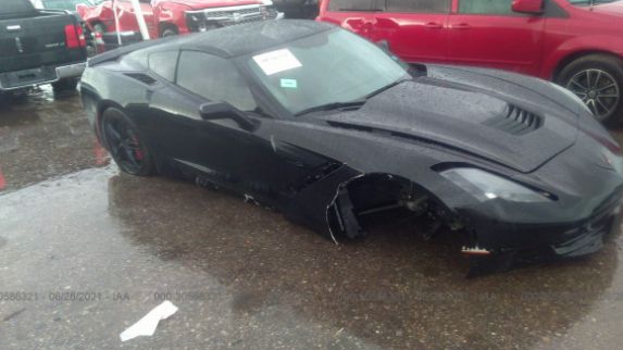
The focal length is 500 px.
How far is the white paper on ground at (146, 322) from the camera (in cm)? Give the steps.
Endpoints: (122, 342), (173, 303)
Real size ≈ 33.0 cm
Size in pixels = √((173 − 122)² + (342 − 303)²) = 64 px
Distance from the camera = focal length × real size / size in pixels = 500 × 33.0 / 64 = 257.8 cm
